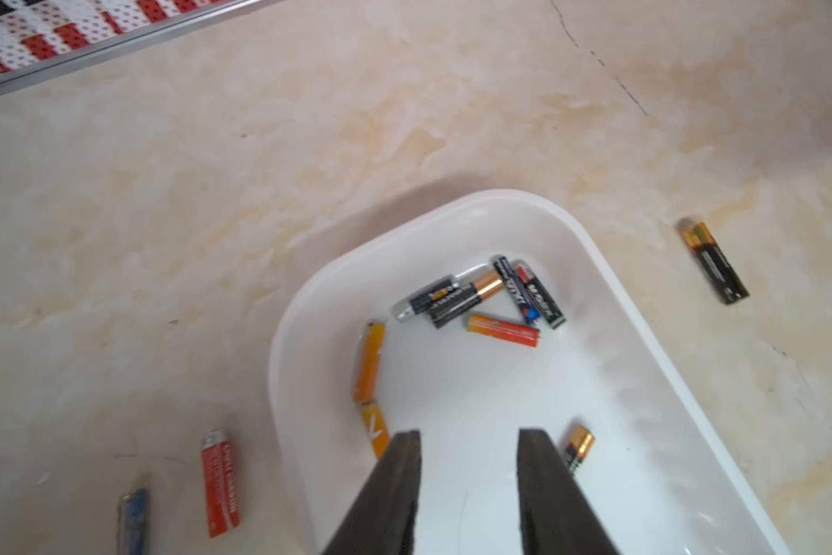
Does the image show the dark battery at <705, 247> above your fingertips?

yes

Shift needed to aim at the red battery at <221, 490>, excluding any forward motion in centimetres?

left 13.0 centimeters; down 12.1 centimeters

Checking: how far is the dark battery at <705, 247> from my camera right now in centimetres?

24.2 centimeters

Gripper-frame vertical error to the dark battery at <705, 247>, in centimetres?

down 2.9 centimeters

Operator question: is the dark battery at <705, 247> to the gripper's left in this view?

no

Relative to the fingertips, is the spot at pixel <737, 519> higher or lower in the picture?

lower

